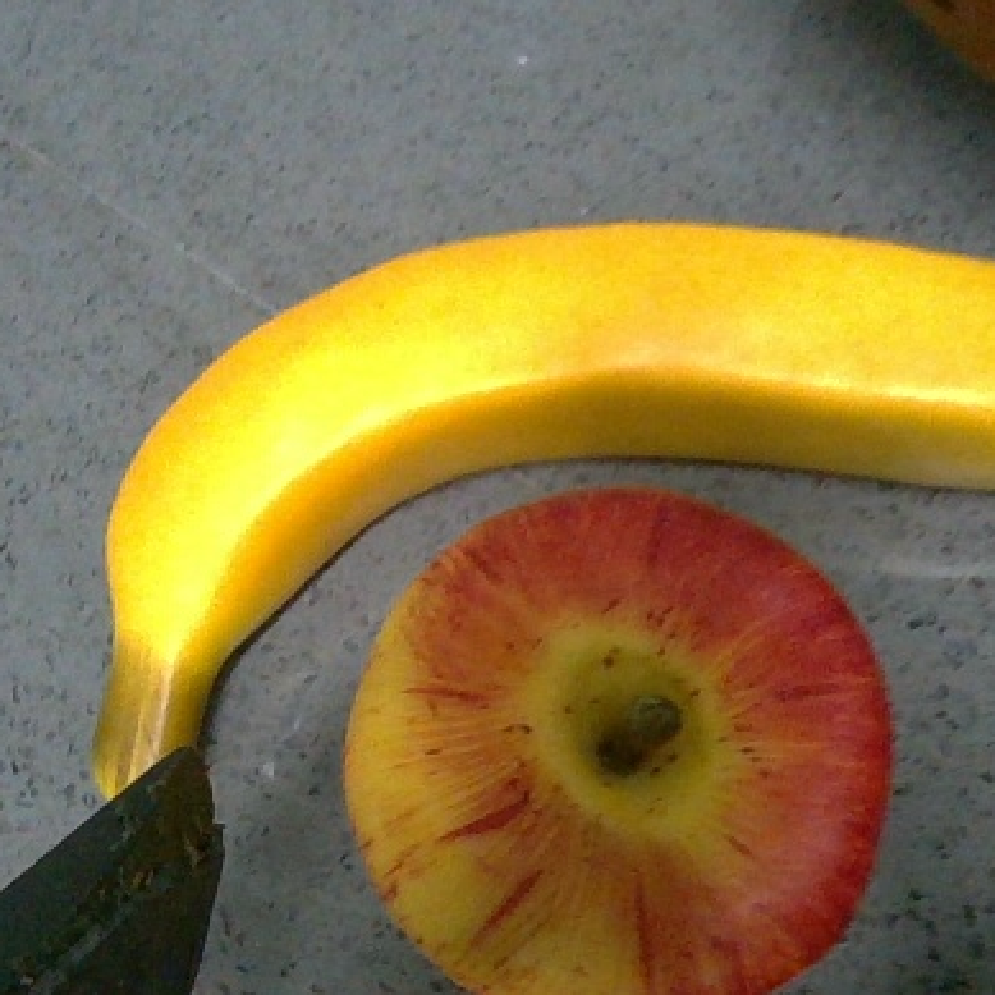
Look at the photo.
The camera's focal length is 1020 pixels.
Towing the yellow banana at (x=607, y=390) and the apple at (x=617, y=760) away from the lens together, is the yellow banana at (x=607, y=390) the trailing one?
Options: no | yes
no
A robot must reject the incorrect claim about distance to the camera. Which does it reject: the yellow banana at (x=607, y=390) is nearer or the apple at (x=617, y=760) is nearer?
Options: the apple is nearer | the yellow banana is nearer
the yellow banana is nearer
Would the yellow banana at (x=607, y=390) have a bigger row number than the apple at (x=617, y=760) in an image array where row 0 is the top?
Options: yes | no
no
